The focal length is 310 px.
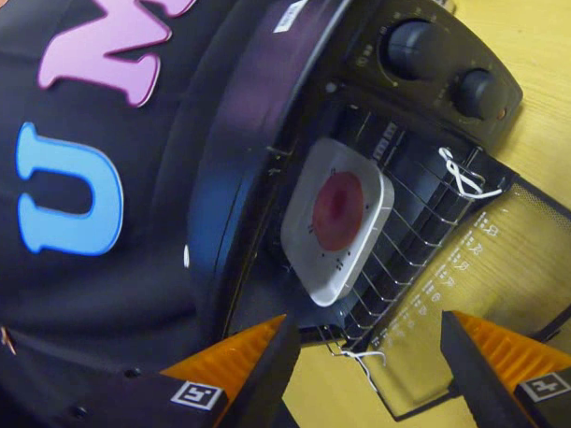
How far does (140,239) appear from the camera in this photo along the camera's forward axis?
2.404 feet

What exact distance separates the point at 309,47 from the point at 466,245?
22.7 cm

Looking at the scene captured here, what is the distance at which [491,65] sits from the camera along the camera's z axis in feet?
0.475

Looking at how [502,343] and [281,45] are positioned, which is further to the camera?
[281,45]

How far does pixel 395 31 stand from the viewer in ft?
0.394

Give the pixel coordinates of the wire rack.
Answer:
(409, 240)

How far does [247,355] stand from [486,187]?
197mm

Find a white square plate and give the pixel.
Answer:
[335, 220]

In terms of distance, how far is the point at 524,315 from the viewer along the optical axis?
0.178 metres

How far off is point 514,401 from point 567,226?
18.1cm

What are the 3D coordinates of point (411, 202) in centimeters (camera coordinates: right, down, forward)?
(11.8, -1.2, 27.0)

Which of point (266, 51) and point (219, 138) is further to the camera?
point (219, 138)

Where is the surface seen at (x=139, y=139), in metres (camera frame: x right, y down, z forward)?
(-0.329, -0.172, 0.599)

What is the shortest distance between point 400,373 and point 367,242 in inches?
7.53

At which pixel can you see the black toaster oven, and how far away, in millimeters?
[288, 109], 138 millimeters

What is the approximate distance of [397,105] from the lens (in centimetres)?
15.4

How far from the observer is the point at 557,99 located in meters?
0.158

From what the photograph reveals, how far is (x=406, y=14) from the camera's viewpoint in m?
0.114

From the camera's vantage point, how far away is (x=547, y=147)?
172mm
